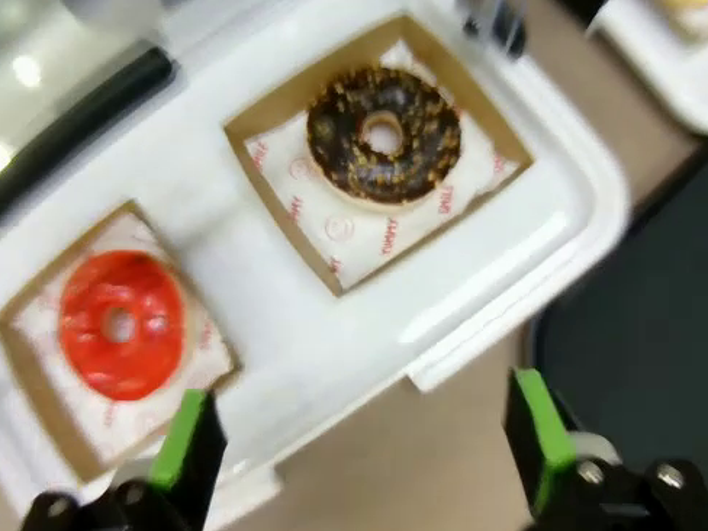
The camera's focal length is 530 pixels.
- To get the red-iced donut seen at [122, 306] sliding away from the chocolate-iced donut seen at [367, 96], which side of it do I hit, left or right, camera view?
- right
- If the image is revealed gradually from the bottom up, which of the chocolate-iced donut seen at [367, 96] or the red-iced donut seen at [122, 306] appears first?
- the red-iced donut
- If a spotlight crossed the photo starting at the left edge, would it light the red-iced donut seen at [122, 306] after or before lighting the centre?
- before
